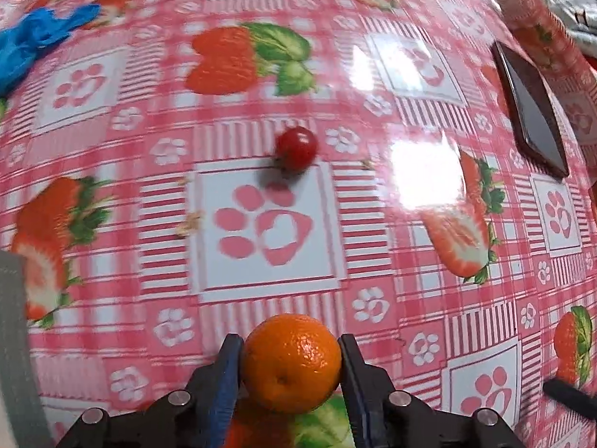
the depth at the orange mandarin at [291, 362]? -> 9.9 cm.
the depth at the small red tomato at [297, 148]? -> 13.5 cm.
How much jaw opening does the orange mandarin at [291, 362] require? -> 3.6 cm.
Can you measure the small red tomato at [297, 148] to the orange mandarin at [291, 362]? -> 9.6 cm.
